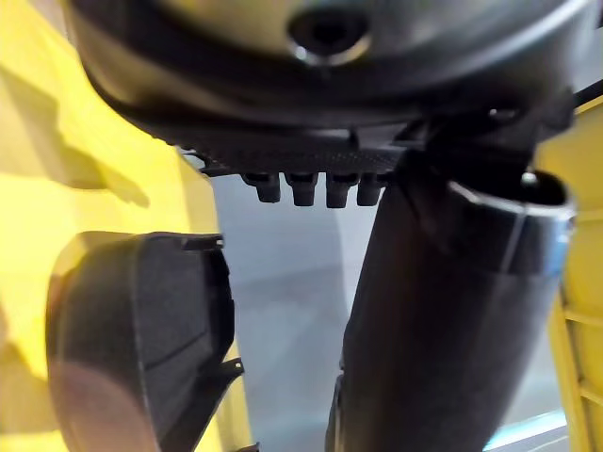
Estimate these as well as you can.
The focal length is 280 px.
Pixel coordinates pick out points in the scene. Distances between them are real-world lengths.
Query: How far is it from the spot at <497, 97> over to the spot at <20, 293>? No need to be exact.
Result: 18 cm
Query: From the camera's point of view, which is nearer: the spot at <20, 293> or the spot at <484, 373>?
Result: the spot at <484, 373>
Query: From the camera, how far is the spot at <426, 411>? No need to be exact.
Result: 6 cm
